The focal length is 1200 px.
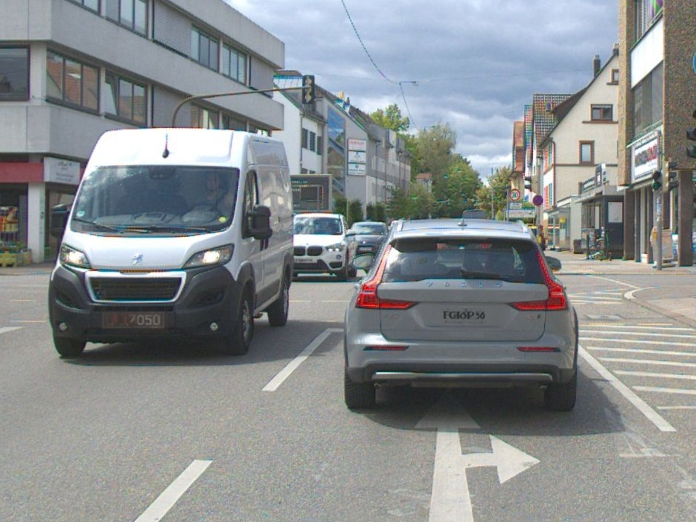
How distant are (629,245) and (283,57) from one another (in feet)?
101

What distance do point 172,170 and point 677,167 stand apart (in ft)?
82.0

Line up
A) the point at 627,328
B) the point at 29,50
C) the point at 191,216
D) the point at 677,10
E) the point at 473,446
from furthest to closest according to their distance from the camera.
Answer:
the point at 29,50, the point at 677,10, the point at 627,328, the point at 191,216, the point at 473,446

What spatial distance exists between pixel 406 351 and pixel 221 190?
6.60 metres

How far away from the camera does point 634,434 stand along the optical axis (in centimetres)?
860

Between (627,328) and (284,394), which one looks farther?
(627,328)

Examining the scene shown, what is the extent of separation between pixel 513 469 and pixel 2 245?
1457 inches

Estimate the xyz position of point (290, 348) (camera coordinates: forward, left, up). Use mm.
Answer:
(14117, 654, -961)

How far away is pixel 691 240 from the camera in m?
36.7

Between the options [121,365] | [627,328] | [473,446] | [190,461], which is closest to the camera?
[190,461]

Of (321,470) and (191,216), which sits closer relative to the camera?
(321,470)

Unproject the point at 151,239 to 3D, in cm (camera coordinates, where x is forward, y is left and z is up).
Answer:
(1343, 213, 23)

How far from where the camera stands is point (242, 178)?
15.2 meters

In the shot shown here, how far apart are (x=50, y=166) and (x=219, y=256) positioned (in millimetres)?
30081

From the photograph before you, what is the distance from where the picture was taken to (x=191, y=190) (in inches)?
600

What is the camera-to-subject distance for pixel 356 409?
927 centimetres

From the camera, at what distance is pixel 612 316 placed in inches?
737

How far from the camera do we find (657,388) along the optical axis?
423 inches

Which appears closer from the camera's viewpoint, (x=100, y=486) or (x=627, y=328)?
(x=100, y=486)

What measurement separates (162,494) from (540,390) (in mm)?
3226

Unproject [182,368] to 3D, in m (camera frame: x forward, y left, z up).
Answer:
(12.47, 1.66, -1.04)

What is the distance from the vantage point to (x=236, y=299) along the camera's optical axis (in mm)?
13286

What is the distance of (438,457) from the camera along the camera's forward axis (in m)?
7.89
